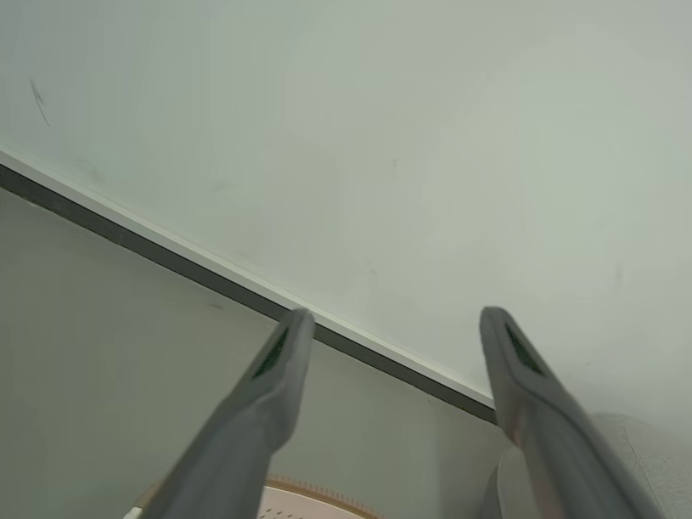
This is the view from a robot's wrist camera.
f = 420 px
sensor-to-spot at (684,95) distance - 18.8 inches
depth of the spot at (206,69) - 20.7 inches
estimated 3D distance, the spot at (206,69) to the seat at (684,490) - 30.1 inches
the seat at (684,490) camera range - 17.6 inches
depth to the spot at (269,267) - 27.6 inches
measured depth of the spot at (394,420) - 29.0 inches
